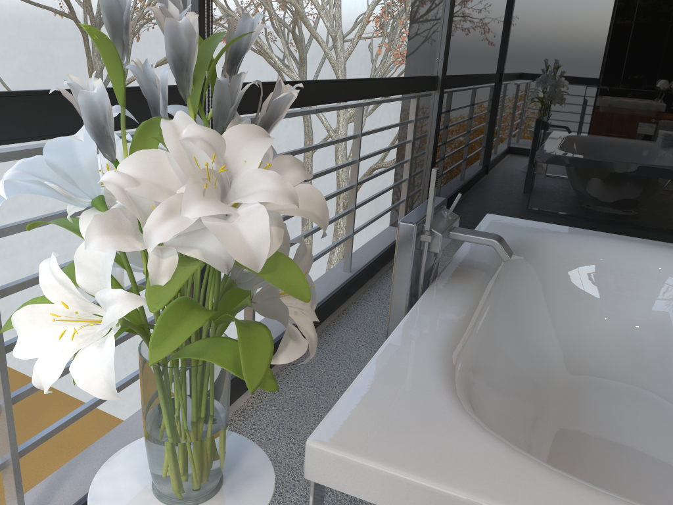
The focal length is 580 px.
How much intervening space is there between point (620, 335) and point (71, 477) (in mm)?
3191

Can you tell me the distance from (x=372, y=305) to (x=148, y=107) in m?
1.77

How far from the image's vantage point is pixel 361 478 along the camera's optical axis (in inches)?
41.3

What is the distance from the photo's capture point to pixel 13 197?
7.29 feet

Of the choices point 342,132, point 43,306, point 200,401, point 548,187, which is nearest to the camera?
point 43,306

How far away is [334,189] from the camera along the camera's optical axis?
3393mm

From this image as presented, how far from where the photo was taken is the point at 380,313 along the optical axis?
2.83m

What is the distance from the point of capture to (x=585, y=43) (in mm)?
3463

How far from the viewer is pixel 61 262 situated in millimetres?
2314

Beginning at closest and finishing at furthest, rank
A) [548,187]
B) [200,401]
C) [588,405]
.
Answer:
[200,401] → [588,405] → [548,187]

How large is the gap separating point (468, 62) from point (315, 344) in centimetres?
331

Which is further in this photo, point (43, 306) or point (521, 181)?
point (521, 181)

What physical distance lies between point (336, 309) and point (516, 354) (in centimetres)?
100

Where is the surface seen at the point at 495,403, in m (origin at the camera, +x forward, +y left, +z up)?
(1.71, -0.47, -0.46)

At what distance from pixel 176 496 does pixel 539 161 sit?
3.35 m

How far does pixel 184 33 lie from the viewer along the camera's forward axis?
0.66 m

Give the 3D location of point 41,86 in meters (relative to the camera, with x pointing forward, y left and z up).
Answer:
(2.30, 1.16, 0.63)

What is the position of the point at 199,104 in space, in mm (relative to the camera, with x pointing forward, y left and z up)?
(749, 176, 182)

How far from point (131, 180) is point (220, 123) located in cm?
18

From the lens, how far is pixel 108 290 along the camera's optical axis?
0.69 meters

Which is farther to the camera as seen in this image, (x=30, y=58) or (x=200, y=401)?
(x=30, y=58)

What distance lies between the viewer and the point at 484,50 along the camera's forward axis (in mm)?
3701

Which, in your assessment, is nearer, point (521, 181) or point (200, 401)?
point (200, 401)
